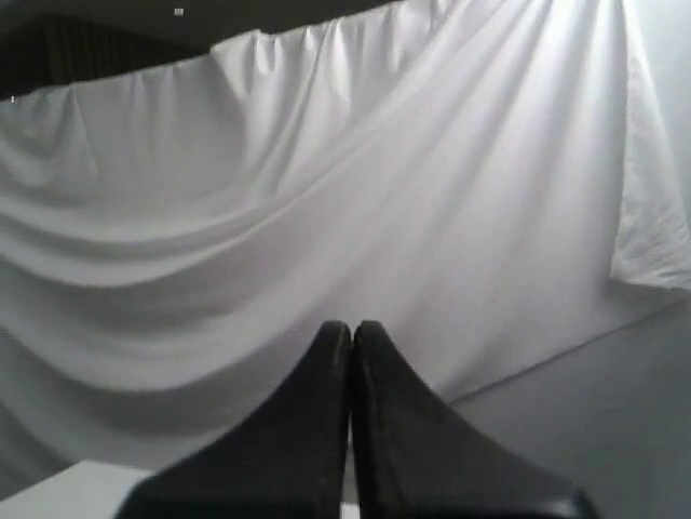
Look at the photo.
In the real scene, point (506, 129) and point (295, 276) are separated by 0.6 meters, point to point.
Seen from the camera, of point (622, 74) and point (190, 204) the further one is point (190, 204).
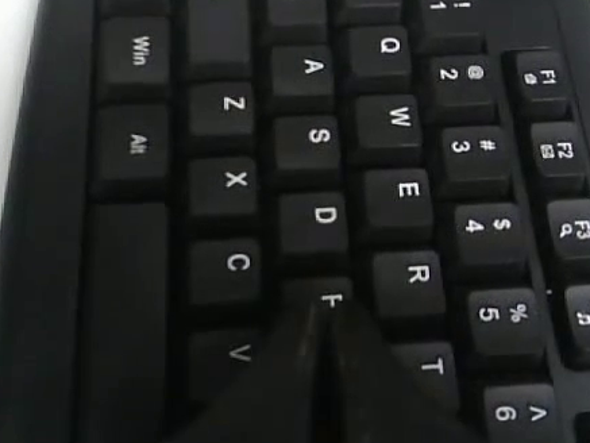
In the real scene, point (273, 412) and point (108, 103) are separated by 0.1 meters, point to point.
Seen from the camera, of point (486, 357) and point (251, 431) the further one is point (486, 357).
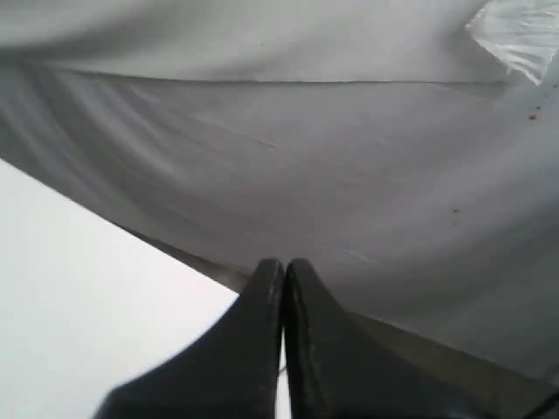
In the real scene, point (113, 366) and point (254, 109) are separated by 0.7 meters, point to point.
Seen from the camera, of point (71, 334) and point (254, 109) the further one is point (254, 109).
